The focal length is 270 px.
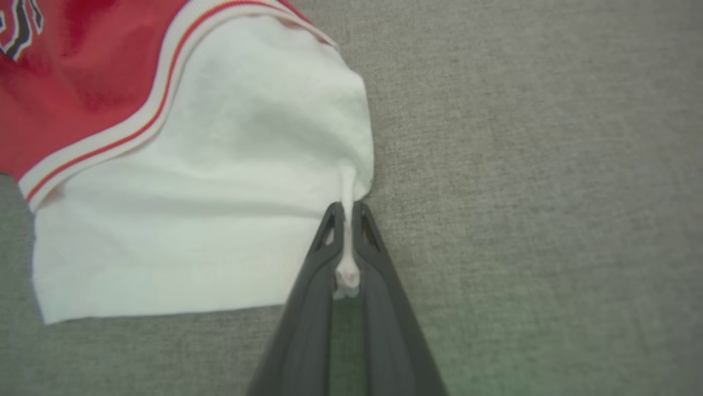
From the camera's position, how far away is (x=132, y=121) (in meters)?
0.109

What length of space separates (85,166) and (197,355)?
8.6 centimetres

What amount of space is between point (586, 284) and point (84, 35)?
8.60 inches

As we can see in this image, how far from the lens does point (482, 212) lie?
9.0cm

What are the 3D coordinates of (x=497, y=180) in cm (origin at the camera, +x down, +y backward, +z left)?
(-0.5, -9.3, -5.1)

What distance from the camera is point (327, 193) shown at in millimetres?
95

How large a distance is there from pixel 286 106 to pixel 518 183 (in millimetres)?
82

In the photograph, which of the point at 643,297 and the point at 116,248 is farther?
the point at 116,248

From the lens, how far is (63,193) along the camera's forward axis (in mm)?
102

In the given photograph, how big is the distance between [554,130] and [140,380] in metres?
0.167

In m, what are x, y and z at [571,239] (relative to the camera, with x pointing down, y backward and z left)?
(0.014, -0.084, -0.070)

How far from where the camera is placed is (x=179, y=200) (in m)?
0.095

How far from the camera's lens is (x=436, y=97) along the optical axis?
0.351 ft

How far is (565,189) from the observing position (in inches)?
3.51

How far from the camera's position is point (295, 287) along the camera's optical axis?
0.069 m

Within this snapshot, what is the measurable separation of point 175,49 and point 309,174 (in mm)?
64

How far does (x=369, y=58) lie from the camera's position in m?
0.118

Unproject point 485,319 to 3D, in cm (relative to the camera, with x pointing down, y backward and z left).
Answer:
(3.7, -8.0, -4.1)

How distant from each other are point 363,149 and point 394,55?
0.179 feet
